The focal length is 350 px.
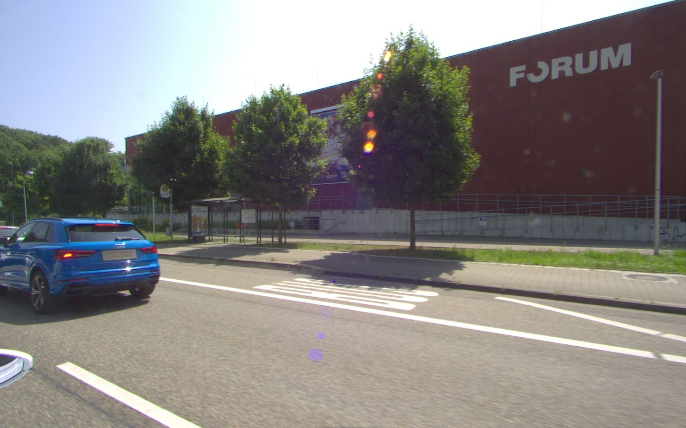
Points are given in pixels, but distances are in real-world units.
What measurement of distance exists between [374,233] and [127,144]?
41.3 metres

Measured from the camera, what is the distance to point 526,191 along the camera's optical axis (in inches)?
875

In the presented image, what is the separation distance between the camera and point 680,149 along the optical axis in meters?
18.3

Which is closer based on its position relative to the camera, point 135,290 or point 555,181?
point 135,290

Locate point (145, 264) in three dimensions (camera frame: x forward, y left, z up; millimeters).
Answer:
(6611, 3721, -790)

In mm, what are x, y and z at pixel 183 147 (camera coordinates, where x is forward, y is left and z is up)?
(20641, 9430, 4136)

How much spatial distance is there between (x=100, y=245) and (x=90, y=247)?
137 millimetres

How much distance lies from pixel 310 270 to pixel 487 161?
17265 mm

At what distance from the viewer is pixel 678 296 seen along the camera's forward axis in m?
6.75

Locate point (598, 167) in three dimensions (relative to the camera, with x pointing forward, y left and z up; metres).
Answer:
(20.21, -14.72, 2.93)

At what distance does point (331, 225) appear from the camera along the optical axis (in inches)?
1117

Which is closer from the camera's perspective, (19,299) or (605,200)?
(19,299)

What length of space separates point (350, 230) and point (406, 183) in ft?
50.1

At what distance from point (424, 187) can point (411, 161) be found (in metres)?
1.10

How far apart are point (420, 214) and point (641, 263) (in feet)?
49.4

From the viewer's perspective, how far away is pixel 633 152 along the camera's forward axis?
19351 mm

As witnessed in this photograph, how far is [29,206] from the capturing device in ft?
163

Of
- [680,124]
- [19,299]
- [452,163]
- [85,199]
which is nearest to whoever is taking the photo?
[19,299]

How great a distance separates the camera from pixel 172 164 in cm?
2110

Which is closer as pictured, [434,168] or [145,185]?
[434,168]

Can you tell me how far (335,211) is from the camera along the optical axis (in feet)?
92.3

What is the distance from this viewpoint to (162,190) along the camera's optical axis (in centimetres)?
2079

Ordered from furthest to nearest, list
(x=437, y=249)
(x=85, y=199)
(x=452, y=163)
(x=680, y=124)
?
(x=85, y=199) > (x=680, y=124) > (x=437, y=249) > (x=452, y=163)
